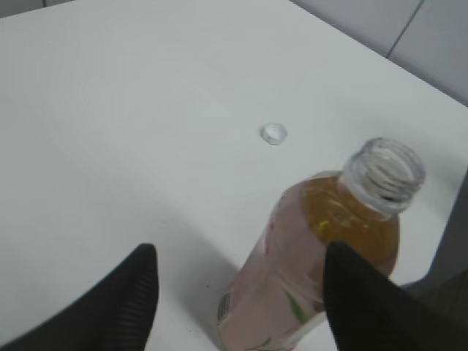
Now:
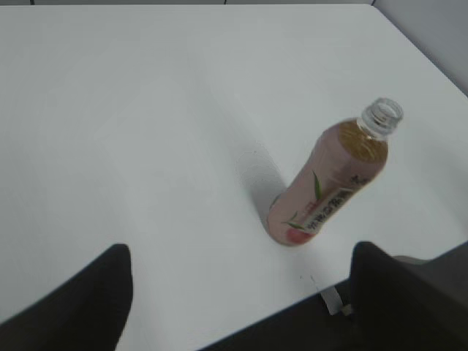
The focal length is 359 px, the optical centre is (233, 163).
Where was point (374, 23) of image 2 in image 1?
out of view
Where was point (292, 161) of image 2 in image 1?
[220, 217]
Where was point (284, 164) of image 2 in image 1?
[211, 226]
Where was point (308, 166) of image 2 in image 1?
[268, 278]
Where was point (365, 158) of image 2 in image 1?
[372, 260]
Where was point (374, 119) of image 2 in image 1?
[374, 196]
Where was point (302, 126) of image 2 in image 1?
[214, 157]
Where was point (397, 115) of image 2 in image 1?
[414, 175]
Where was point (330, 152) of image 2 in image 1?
[306, 264]
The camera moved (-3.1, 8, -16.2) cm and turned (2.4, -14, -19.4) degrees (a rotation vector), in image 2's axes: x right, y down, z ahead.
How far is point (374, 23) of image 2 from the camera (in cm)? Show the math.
In image 1: out of view, so can't triangulate
Depth ~ 84.0 cm
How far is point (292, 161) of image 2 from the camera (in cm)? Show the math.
In image 1: (220, 217)
Lens distortion: small
With the camera's turn undone = (220, 217) rotated by (-2.4, 14, 19.4) degrees = (287, 241)
Shift in y = 241 - 161 = 80 px
Pixels from centre = 241 - 163 = 78 px
Depth = (focal length * move down - pixels from centre * move ahead) / shift = (359 * 8 - 78 * (-16.2)) / 80 = (2872 - (-1263.6)) / 80 = 4135.6 / 80 = 51.7 cm
